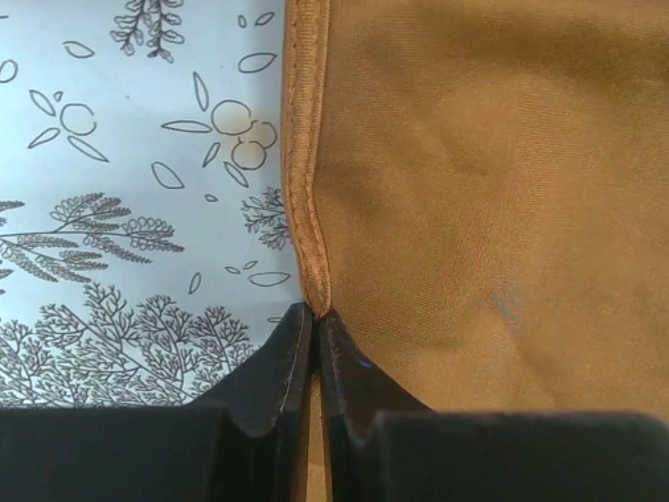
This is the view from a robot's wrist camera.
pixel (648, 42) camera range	11.9 centimetres
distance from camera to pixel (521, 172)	13.5 centimetres
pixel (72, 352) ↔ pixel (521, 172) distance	13.9 centimetres
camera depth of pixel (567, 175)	13.6 centimetres
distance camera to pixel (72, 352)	15.4 centimetres
